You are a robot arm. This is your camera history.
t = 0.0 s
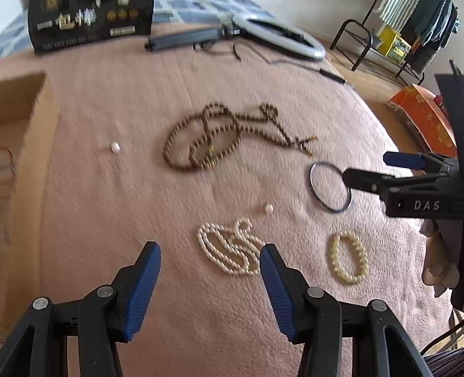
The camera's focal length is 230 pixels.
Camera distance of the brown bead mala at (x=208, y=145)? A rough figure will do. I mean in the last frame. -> 9 inches
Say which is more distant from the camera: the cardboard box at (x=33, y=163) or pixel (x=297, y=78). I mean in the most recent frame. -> Pixel (x=297, y=78)
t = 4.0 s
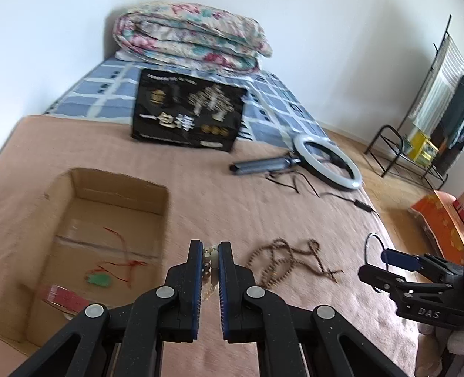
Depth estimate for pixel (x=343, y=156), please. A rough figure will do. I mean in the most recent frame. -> 28 inches
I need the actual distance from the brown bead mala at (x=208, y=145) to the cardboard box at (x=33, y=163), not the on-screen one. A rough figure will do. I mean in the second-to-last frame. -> 7 inches
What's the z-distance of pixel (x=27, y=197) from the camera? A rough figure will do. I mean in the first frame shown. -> 5 inches
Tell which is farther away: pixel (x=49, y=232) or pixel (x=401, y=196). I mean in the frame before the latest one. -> Pixel (x=49, y=232)
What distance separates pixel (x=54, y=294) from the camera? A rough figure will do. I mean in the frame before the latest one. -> 5 inches
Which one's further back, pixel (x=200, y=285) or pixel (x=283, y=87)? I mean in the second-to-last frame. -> Pixel (x=283, y=87)
